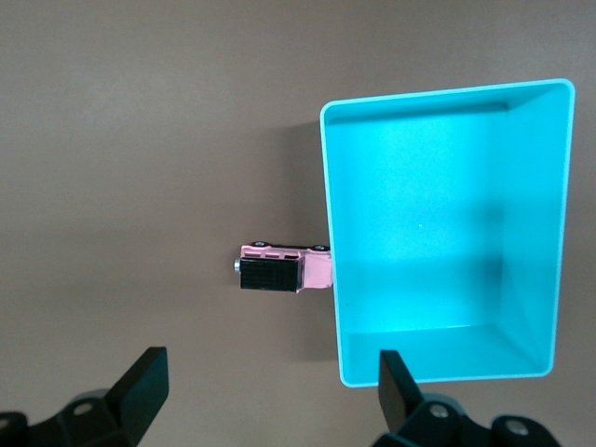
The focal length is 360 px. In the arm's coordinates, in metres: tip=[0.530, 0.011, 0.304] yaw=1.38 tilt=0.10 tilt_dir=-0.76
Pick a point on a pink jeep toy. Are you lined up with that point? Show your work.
Pink jeep toy: at (284, 269)
Going straight down, the gripper lands at: (301, 229)
Error right in the picture: about -0.019 m
Error up in the picture: about -0.043 m
Picture right, in the arm's axes = (cos(yaw), sin(yaw)) = (cos(1.38), sin(1.38)) = (0.190, 0.982)
Picture up, in the arm's axes = (-sin(yaw), cos(yaw)) = (-0.982, 0.190)
Move = error right * picture right + error up * picture up = -0.019 * (0.190, 0.982) + (-0.043) * (-0.982, 0.190) = (0.039, -0.027) m
Goal = tip + move = (0.530, 0.011) + (0.039, -0.027) = (0.569, -0.016) m
Distance to move = sqrt(0.039^2 + (-0.027)^2) = 0.047 m
Lined up (within 0.02 m)? 0.047 >= 0.02, so no
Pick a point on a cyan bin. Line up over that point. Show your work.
Cyan bin: at (439, 234)
Going straight down, the gripper lands at: (301, 229)
Error right in the picture: about 0.165 m
Error up in the picture: about -0.006 m
Picture right, in the arm's axes = (cos(yaw), sin(yaw)) = (cos(1.38), sin(1.38)) = (0.190, 0.982)
Picture up, in the arm's axes = (-sin(yaw), cos(yaw)) = (-0.982, 0.190)
Move = error right * picture right + error up * picture up = 0.165 * (0.190, 0.982) + (-0.006) * (-0.982, 0.190) = (0.037, 0.161) m
Goal = tip + move = (0.530, 0.011) + (0.037, 0.161) = (0.567, 0.172) m
Distance to move = sqrt(0.037^2 + 0.161^2) = 0.165 m
Lined up to begin with (within 0.02 m)? 0.165 >= 0.02, so no
